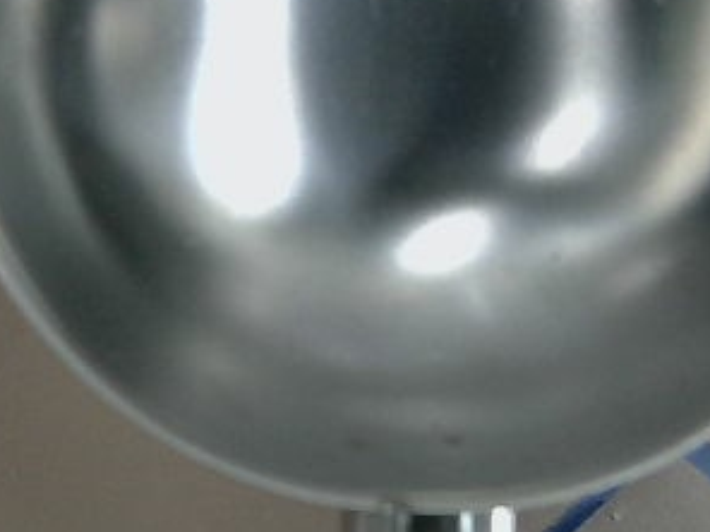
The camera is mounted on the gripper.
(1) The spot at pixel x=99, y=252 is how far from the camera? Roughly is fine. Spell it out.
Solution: Twelve centimetres.
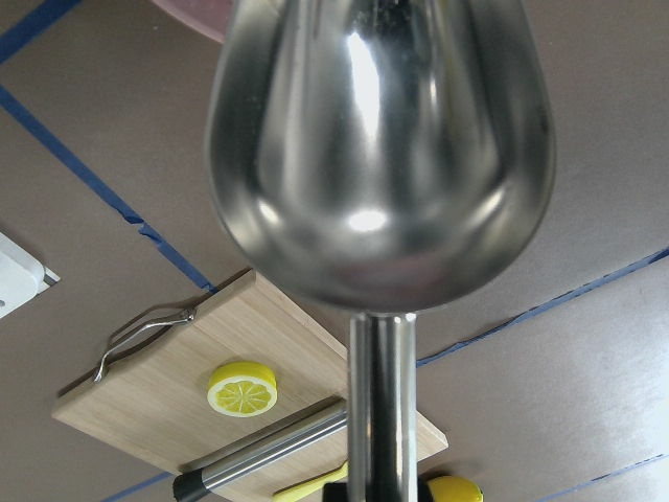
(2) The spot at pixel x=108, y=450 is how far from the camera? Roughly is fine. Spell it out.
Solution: Fifty centimetres.
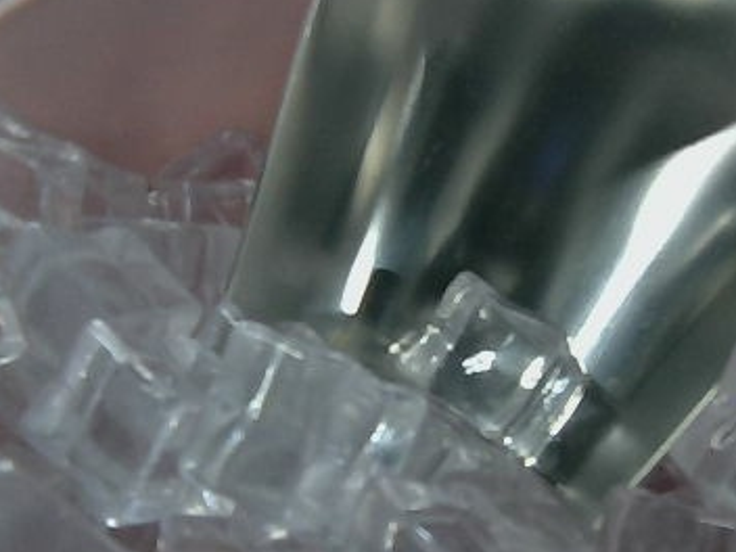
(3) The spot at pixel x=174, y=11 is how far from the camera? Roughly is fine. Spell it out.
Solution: Twenty-one centimetres.
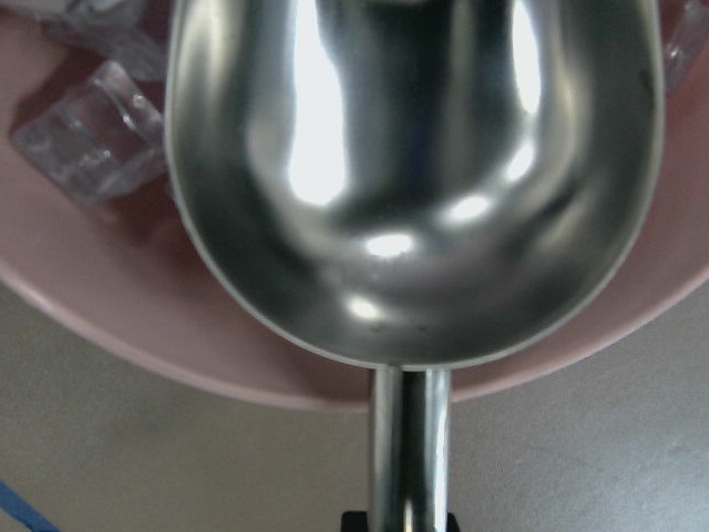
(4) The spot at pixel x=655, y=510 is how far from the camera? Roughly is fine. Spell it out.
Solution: Thirty centimetres.
